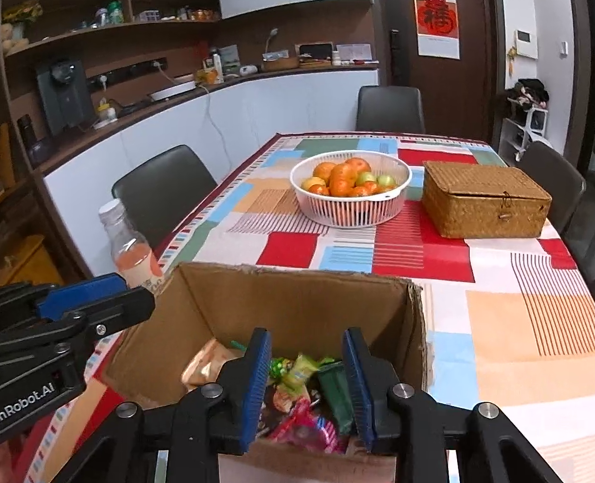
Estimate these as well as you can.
1. What's the as-the-crow-flies distance from the spot at (115, 362) to the open cardboard box near (302, 304)? Round it. Say it as you would aloud.
seven inches
2. Would the spot at (342, 86) be farther from the viewpoint than the spot at (538, 366)?
yep
3. the depth at the open cardboard box near (302, 304)? Round it. Say it as you would aloud.
ten inches
4. Tell me the distance from the camera to the spot at (80, 404). Round it. Say it as you would aloud.
eleven inches
5. In the actual world, the spot at (80, 404) is how far from the spot at (203, 130)? Round it. Say it as you would aloud.
fifty-seven inches
